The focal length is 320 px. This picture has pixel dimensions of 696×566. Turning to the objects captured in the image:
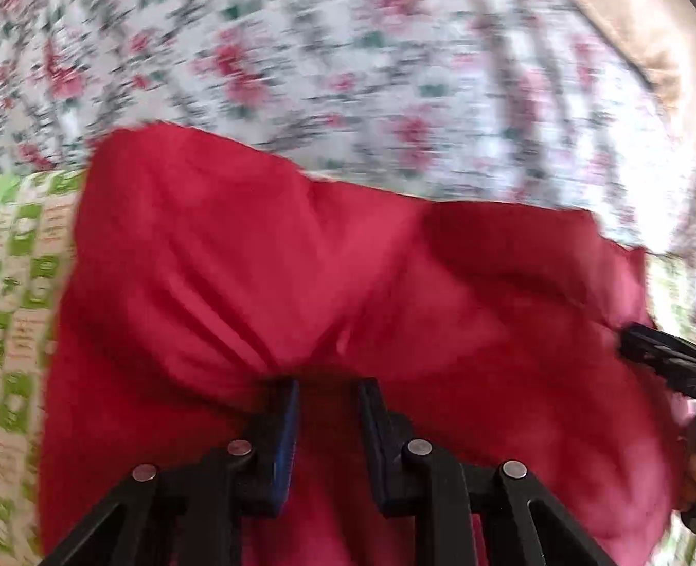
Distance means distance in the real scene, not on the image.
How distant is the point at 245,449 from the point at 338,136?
0.218 metres

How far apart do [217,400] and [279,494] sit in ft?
0.168

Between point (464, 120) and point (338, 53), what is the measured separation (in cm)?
11.3

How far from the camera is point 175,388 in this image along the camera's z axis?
0.325 ft

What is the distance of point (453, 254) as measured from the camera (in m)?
0.150

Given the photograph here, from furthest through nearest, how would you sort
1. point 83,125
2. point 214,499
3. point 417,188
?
point 417,188, point 83,125, point 214,499

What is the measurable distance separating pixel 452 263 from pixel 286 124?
0.508 ft

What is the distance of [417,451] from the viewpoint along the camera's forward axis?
0.238 feet

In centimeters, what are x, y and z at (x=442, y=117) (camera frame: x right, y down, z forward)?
(7.6, -13.2, 21.9)

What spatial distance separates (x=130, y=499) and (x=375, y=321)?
10.9 cm

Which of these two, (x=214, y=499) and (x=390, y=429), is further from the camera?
(x=390, y=429)

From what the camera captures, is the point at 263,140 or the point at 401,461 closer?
the point at 401,461

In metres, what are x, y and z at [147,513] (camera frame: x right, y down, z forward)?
(-0.043, 0.050, 0.045)

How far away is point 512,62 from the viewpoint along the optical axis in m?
0.180

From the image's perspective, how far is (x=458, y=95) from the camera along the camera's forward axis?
205 mm

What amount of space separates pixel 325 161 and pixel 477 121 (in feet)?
0.433

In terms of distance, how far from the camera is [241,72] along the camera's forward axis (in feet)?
0.559

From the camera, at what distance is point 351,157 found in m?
0.239

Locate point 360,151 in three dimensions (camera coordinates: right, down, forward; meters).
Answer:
(0.011, -0.105, 0.236)

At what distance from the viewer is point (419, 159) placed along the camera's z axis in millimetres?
248

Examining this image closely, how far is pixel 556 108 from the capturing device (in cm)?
20.9

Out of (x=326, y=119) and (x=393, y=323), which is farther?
(x=326, y=119)

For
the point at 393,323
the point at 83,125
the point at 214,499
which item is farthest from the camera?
the point at 83,125
